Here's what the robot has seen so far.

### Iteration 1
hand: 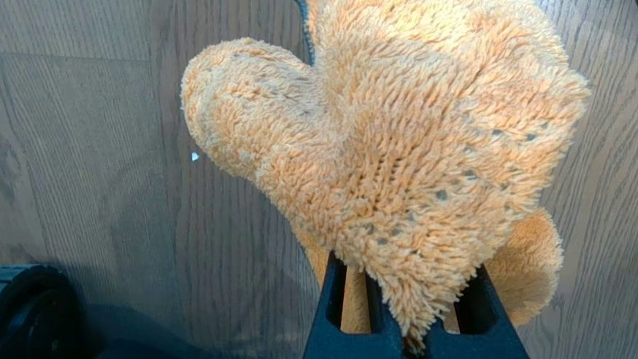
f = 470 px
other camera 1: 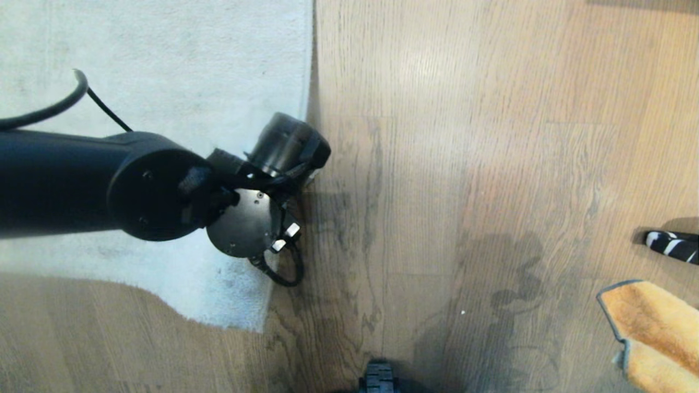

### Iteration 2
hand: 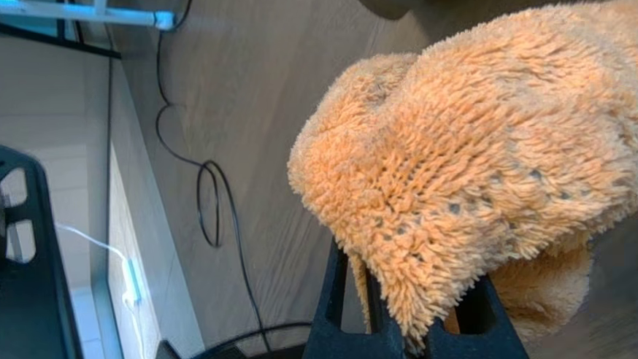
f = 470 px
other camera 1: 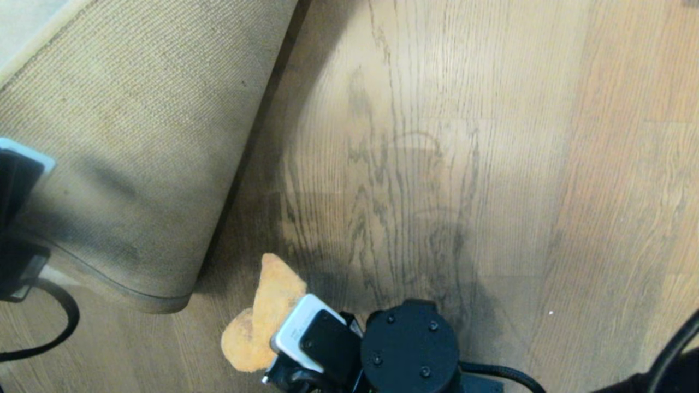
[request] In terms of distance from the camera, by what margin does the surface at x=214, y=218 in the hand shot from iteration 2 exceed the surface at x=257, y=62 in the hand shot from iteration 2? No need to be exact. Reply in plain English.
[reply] Roughly 262 mm farther from the camera.
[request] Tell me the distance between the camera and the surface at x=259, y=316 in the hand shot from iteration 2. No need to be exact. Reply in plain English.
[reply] Close to 839 mm.
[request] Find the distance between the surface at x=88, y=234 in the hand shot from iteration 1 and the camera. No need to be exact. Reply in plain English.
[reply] It's 478 mm away.
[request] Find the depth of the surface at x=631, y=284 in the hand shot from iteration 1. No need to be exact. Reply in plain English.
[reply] Approximately 432 mm.
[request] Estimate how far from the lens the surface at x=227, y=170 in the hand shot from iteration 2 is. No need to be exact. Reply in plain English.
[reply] It's roughly 922 mm from the lens.
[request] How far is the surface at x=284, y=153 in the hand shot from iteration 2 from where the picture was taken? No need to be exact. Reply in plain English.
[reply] Roughly 707 mm from the viewpoint.
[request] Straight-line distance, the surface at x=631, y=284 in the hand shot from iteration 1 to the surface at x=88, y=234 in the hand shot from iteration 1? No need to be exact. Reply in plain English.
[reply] About 533 mm.
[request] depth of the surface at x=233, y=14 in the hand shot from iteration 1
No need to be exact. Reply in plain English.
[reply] Roughly 382 mm from the viewpoint.
